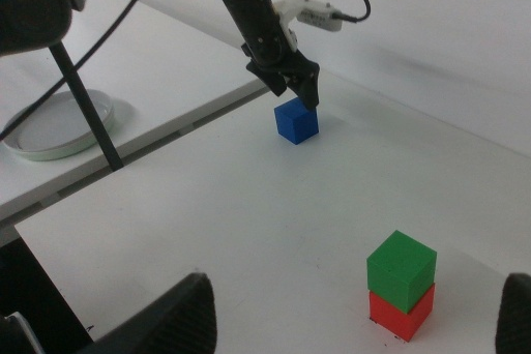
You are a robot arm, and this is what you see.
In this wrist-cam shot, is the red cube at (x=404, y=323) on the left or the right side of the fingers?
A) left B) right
B) right
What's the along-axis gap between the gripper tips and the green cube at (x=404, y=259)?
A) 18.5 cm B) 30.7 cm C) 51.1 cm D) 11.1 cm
B) 30.7 cm
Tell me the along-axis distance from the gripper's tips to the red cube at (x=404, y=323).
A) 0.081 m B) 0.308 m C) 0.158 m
B) 0.308 m
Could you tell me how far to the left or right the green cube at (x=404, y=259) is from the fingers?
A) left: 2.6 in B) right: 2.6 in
B) right: 2.6 in
